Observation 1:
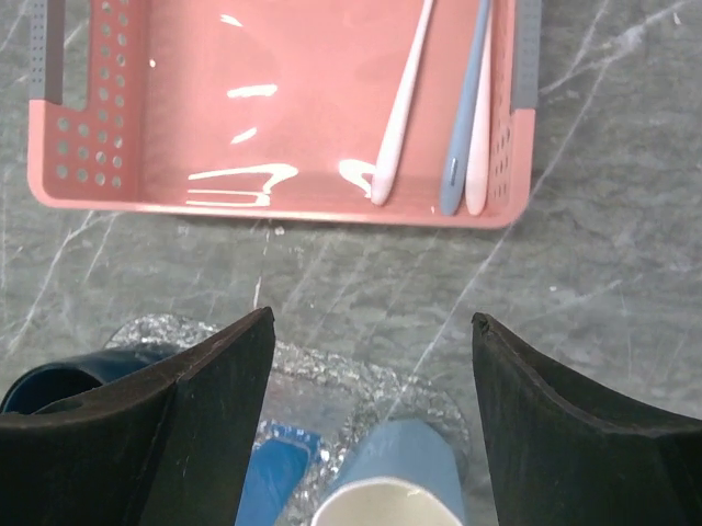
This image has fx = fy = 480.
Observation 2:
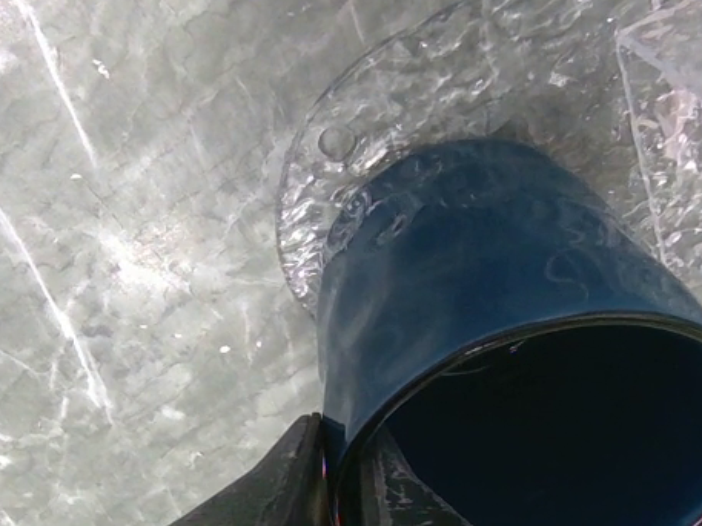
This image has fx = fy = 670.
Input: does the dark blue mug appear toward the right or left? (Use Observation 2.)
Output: right
